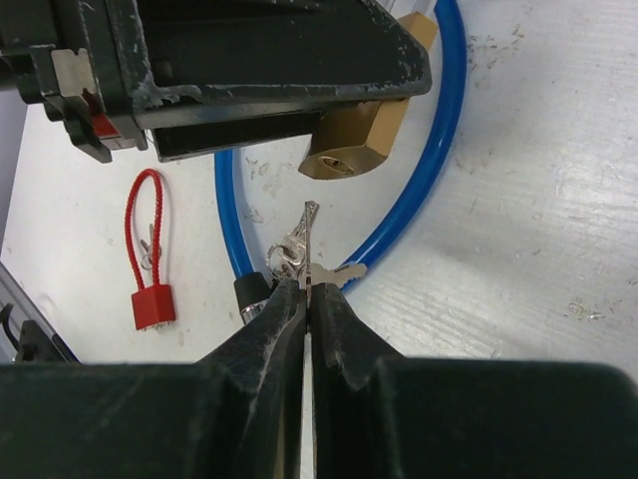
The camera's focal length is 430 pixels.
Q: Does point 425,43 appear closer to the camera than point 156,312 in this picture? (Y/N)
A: Y
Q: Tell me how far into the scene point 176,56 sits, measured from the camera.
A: 3.8 inches
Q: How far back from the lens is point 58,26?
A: 3.5 inches
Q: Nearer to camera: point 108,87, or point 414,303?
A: Point 108,87
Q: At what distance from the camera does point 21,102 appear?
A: 23.5 inches
